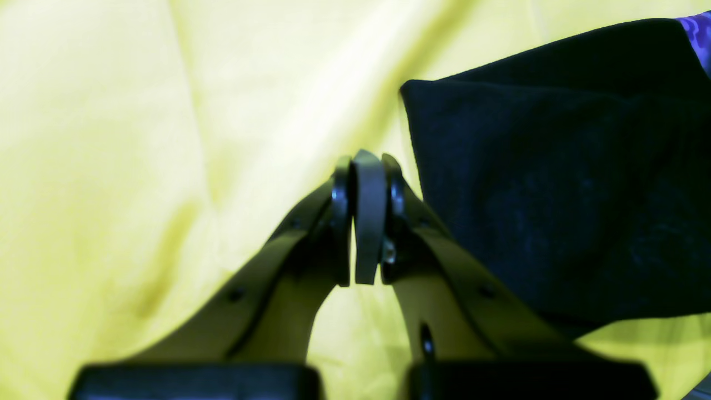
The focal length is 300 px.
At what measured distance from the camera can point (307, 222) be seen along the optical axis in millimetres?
88

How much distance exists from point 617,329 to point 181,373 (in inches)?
9.85

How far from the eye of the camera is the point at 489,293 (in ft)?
0.207

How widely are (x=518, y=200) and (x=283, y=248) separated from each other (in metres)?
0.162

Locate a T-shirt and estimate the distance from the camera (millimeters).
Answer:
(555, 194), 188 millimeters

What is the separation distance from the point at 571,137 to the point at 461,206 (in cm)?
8.7

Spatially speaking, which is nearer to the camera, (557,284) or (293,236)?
(293,236)

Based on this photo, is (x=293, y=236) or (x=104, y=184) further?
(x=104, y=184)

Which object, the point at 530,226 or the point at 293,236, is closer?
the point at 293,236

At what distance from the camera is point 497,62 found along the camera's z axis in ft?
0.640

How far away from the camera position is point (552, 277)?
184mm

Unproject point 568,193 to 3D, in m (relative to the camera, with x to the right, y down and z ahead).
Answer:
(0.130, -0.006, 0.189)

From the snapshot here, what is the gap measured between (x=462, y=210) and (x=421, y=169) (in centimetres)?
3.6

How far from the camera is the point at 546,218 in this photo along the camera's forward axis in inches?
7.31

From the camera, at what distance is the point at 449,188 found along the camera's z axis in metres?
0.184

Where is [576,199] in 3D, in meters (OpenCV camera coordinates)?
(0.135, -0.003, 0.188)

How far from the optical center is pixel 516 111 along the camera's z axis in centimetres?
18.6

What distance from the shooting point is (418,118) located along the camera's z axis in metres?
0.184
